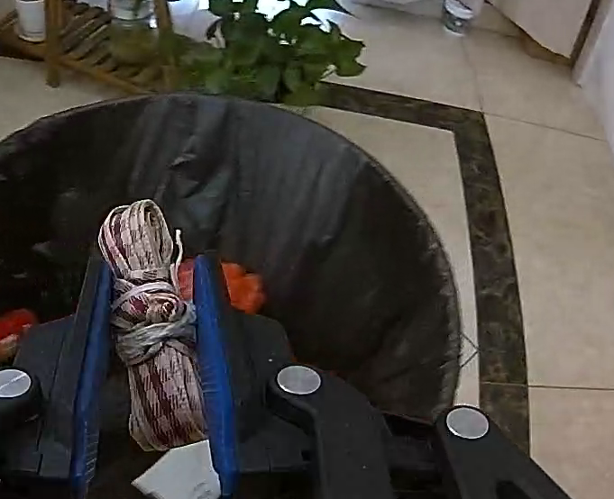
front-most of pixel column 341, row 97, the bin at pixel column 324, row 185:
bin at pixel column 324, row 185
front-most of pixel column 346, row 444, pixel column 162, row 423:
pixel column 346, row 444
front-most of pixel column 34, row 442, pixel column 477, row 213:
pixel column 34, row 442
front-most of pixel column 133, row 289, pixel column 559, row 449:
pixel column 133, row 289
